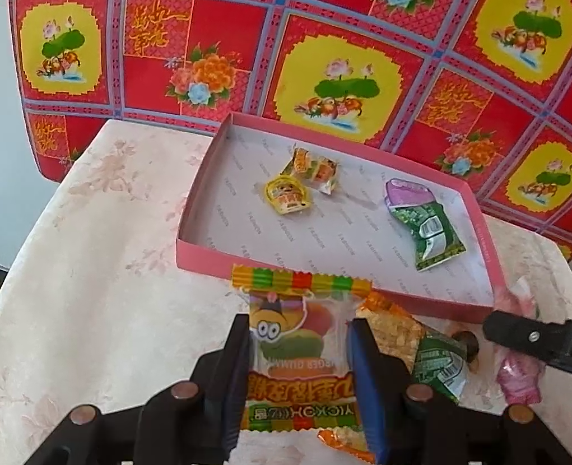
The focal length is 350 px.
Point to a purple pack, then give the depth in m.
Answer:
[404, 194], 0.330 m

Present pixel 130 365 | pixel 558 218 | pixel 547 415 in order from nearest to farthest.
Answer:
pixel 130 365, pixel 547 415, pixel 558 218

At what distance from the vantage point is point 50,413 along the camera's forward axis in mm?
146

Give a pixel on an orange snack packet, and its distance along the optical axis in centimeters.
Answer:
[390, 331], 20.0 centimeters

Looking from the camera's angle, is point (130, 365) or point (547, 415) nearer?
point (130, 365)

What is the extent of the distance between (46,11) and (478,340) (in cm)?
51.8

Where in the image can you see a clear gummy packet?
(295, 359)

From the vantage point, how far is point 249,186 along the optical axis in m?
0.304

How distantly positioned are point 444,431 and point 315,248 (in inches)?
8.67

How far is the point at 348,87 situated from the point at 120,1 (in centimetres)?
23.0

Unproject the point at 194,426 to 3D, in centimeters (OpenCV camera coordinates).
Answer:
(-2.2, 4.6, 7.0)

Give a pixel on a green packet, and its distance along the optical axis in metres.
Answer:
(441, 359), 0.201 metres

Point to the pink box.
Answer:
[199, 247]

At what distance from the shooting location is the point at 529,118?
288mm

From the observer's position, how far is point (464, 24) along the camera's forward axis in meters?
0.232

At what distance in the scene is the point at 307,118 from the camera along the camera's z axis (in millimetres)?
328

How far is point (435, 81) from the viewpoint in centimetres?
28.1

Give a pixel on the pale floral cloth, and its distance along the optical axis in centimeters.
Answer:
[87,303], 19.8 centimeters

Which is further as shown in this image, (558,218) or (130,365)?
(558,218)

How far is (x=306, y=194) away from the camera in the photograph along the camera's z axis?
29.2cm

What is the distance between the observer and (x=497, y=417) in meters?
0.064

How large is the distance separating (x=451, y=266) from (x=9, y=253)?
31.21 inches

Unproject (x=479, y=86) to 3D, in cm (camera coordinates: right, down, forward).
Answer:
(18.8, -14.5, 27.6)
